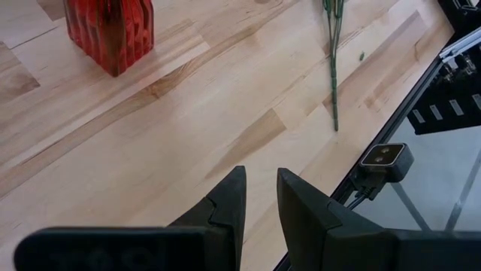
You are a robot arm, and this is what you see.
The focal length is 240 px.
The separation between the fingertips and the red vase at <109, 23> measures 161 millimeters.
